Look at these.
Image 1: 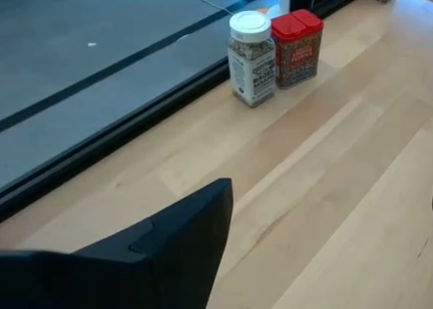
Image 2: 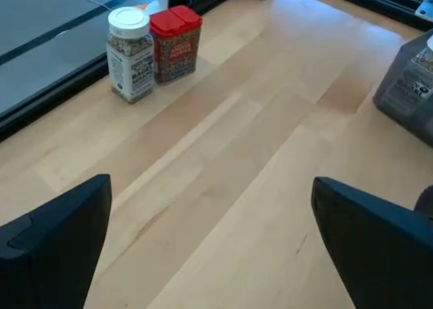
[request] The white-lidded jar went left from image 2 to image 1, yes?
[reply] no
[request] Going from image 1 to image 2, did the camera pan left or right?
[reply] right
